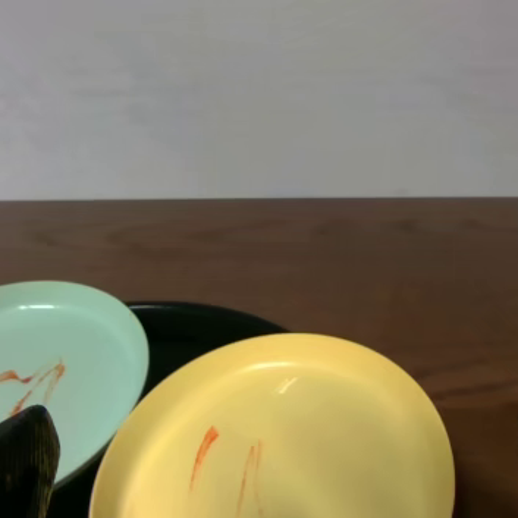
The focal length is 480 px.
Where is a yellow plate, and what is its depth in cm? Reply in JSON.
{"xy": [286, 435], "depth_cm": 27.4}
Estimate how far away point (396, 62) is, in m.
0.530
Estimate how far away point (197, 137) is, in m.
0.579
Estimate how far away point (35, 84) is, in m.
0.558
